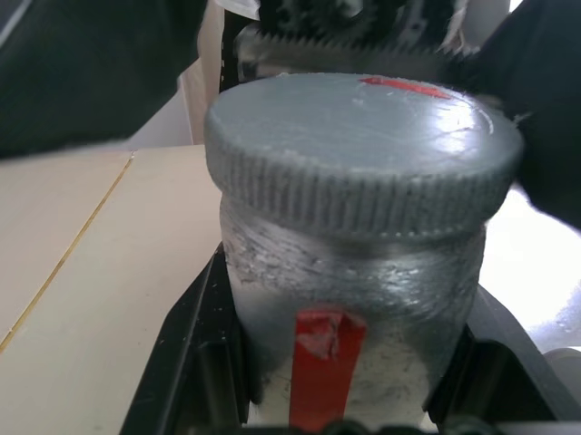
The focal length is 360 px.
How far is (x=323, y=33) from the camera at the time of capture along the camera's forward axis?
81mm

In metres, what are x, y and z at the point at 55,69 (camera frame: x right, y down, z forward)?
(-0.041, -0.026, 0.061)

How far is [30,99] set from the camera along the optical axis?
57 mm

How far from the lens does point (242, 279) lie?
5.8 centimetres

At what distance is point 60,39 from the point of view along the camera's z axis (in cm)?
6.2

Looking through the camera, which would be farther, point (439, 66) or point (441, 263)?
point (439, 66)

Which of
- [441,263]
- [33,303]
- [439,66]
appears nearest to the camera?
[441,263]

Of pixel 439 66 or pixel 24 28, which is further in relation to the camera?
pixel 439 66

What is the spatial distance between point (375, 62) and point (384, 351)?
2.48 inches

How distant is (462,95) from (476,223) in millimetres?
29

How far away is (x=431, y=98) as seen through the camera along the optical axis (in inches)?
2.51

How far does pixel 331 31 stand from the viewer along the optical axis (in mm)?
81

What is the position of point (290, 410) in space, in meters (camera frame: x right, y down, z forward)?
(0.000, 0.035, 0.064)

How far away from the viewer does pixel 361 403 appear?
61 mm

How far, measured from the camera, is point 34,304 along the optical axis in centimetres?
30.7

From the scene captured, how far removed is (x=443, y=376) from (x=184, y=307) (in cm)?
4.9

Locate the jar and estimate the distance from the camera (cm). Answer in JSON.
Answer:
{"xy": [354, 299], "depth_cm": 5.3}

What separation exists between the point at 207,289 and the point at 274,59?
0.056m
